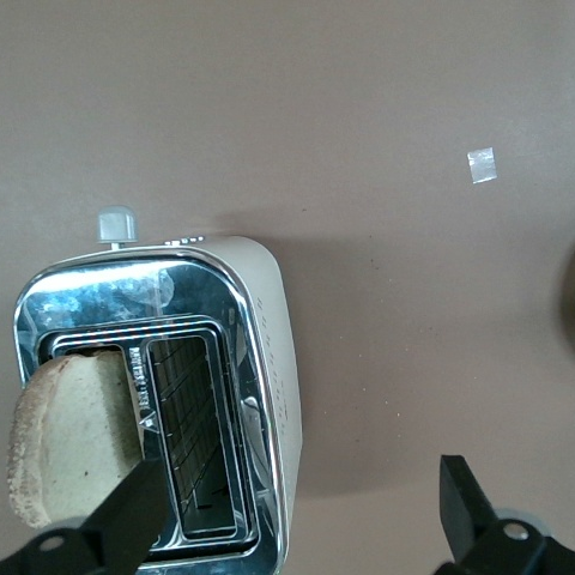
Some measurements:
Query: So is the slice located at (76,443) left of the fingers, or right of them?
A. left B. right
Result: A.
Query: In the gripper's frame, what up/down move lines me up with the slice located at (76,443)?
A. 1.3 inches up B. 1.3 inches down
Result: B.
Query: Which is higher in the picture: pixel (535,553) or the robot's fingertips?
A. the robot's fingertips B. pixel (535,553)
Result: A.
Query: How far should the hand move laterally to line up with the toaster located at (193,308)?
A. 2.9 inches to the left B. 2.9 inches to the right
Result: A.
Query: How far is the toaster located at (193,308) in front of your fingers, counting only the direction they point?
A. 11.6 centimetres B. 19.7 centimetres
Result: A.
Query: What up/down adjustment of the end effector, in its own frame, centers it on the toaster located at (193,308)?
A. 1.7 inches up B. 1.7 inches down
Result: A.
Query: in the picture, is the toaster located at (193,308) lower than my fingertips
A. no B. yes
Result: A.
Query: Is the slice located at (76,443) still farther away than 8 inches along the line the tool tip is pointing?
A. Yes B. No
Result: B.
